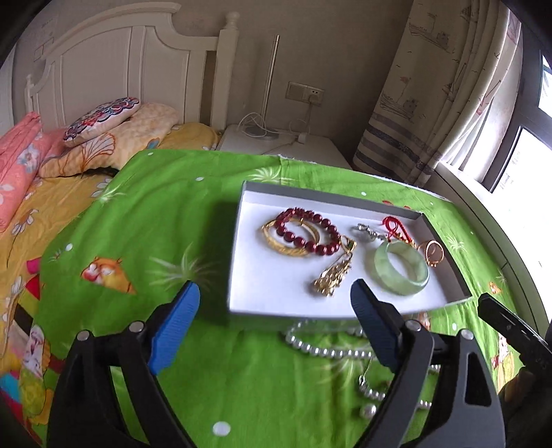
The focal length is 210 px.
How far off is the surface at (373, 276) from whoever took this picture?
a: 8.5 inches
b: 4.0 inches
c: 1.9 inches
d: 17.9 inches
a: 8.5 inches
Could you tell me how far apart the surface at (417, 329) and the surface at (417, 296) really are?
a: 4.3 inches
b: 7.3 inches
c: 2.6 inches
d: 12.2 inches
b: 7.3 inches
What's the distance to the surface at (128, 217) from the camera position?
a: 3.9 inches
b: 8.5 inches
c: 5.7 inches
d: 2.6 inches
b: 8.5 inches
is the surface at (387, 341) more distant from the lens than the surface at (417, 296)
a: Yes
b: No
b: No
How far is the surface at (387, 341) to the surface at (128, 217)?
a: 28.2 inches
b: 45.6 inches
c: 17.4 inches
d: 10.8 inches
d: 10.8 inches
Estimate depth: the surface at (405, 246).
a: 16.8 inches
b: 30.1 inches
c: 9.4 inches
c: 9.4 inches
